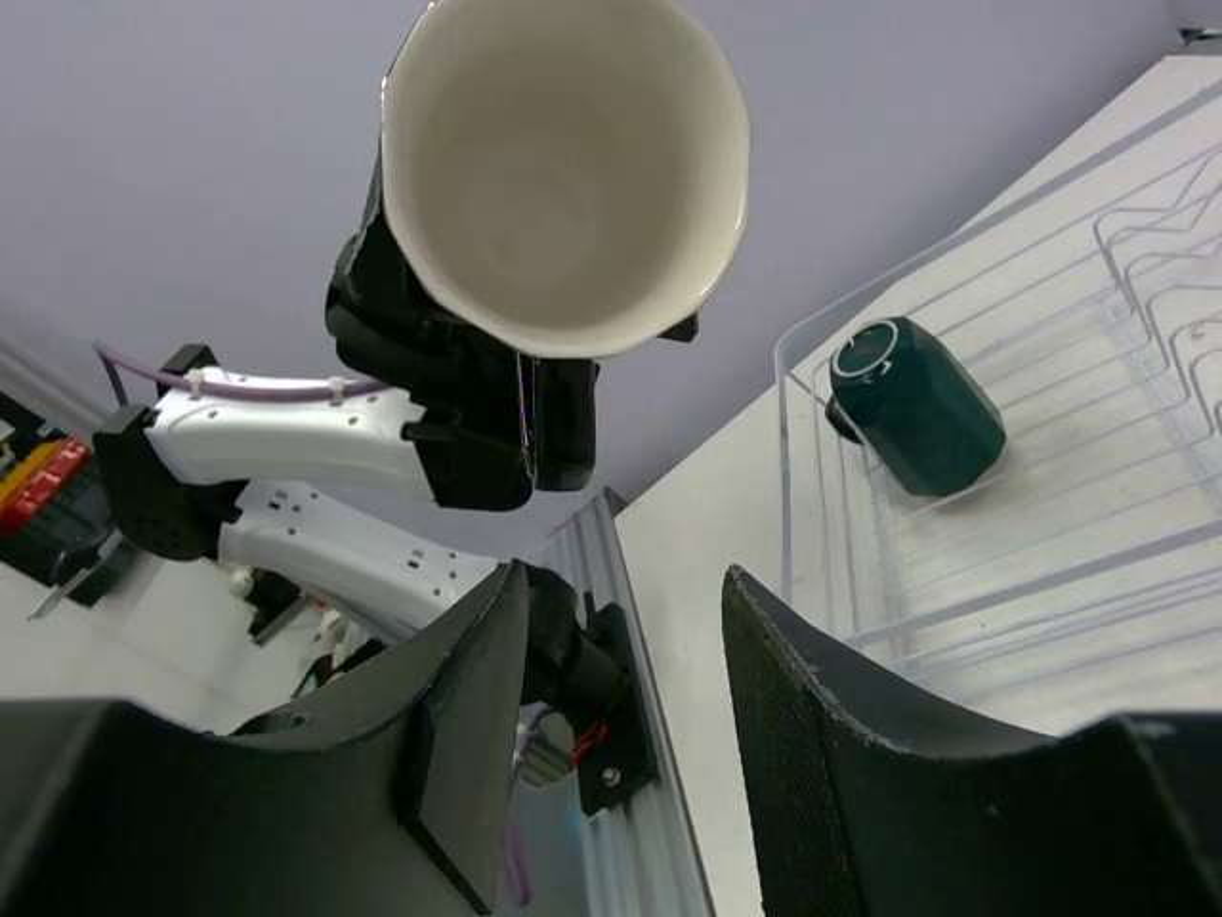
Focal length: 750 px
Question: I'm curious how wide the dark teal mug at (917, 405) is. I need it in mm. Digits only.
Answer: 78

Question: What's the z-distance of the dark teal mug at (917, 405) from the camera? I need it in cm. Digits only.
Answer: 46.5

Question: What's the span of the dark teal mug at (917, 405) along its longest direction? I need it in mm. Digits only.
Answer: 126

